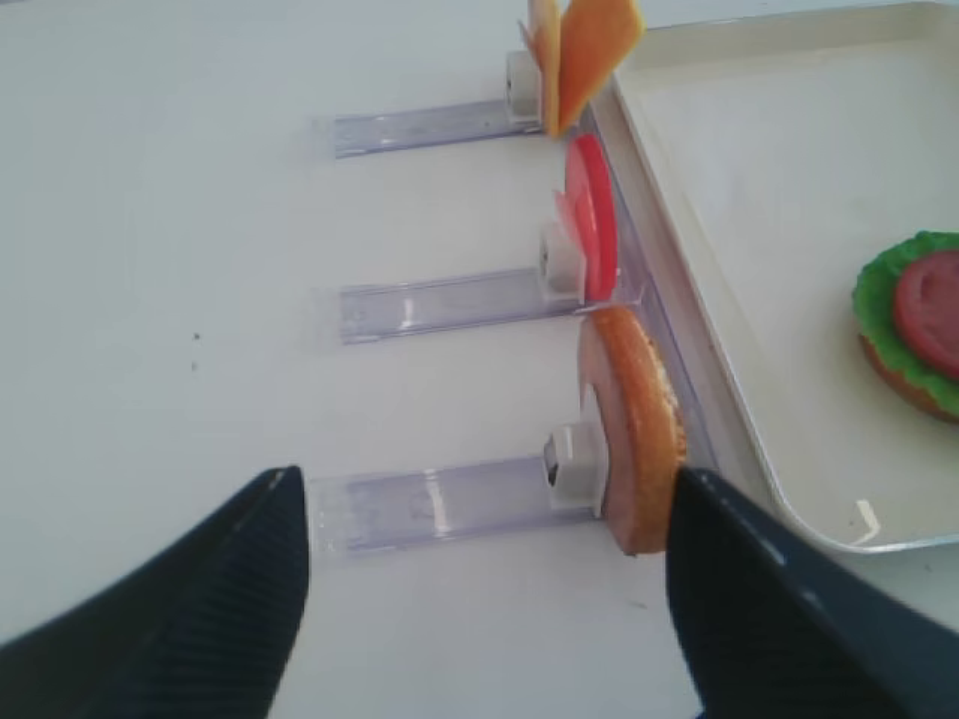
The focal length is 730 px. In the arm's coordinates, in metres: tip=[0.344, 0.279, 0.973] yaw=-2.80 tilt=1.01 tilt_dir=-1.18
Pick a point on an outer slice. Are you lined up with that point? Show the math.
Outer slice: at (621, 366)
Spot straight below the gripper: (525, 711)
Offset right in the picture ≈ 0.041 m
Offset up in the picture ≈ 0.091 m
Picture right, in the arm's axes = (cos(yaw), sin(yaw)) = (cos(-2.80), sin(-2.80)) = (-0.942, -0.335)
Picture up, in the arm's axes = (-sin(yaw), cos(yaw)) = (0.335, -0.942)
Move = offset right · picture right + offset up · picture up = 0.041 · (-0.942, -0.335) + 0.091 · (0.335, -0.942) = (-0.008, -0.099) m
Target = tip + move = (0.344, 0.279) + (-0.008, -0.099) = (0.336, 0.180) m
Distance to move = √((-0.008)² + (-0.099)²) = 0.099 m
Lined up (within 0.02 m)? 0.099 ≥ 0.02, so no
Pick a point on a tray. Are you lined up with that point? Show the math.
Tray: at (797, 138)
Spot straight below the gripper: (525, 711)
Offset right in the picture ≈ 0.184 m
Offset up in the picture ≈ 0.318 m
Picture right, in the arm's axes = (cos(yaw), sin(yaw)) = (cos(-2.80), sin(-2.80)) = (-0.942, -0.335)
Picture up, in the arm's axes = (-sin(yaw), cos(yaw)) = (0.335, -0.942)
Move = offset right · picture right + offset up · picture up = 0.184 · (-0.942, -0.335) + 0.318 · (0.335, -0.942) = (-0.067, -0.361) m
Target = tip + move = (0.344, 0.279) + (-0.067, -0.361) = (0.277, -0.082) m
Distance to move = √((-0.067)² + (-0.361)²) = 0.367 m
Lined up (within 0.02 m)? 0.367 ≥ 0.02, so no
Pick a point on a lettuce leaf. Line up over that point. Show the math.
Lettuce leaf: at (874, 292)
Spot straight below the gripper: (525, 711)
Offset right in the picture ≈ 0.180 m
Offset up in the picture ≈ 0.178 m
Picture right, in the arm's axes = (cos(yaw), sin(yaw)) = (cos(-2.80), sin(-2.80)) = (-0.942, -0.335)
Picture up, in the arm's axes = (-sin(yaw), cos(yaw)) = (0.335, -0.942)
Move = offset right · picture right + offset up · picture up = 0.180 · (-0.942, -0.335) + 0.178 · (0.335, -0.942) = (-0.110, -0.228) m
Target = tip + move = (0.344, 0.279) + (-0.110, -0.228) = (0.234, 0.051) m
Distance to move = √((-0.110)² + (-0.228)²) = 0.253 m
Already lined up (within 0.02 m)? 0.253 ≥ 0.02, so no
